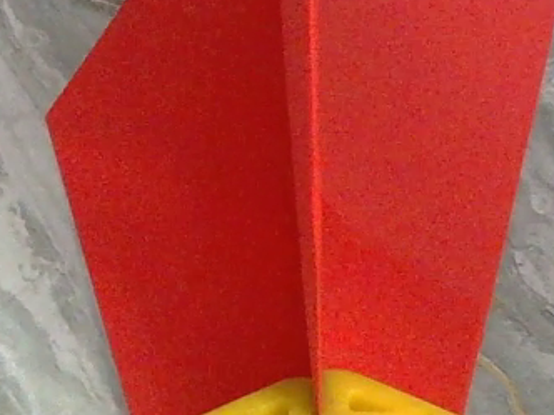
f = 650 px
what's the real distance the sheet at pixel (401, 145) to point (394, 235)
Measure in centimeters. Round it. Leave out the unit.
2
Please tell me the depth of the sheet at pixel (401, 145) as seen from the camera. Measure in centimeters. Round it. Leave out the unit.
14
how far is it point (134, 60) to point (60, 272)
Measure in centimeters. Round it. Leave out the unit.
5
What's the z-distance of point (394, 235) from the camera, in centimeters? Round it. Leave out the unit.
13
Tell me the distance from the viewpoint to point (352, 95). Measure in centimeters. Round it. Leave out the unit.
14
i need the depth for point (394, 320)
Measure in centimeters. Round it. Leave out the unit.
13
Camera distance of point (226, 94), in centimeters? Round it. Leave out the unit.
14
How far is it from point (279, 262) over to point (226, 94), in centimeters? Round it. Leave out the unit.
4
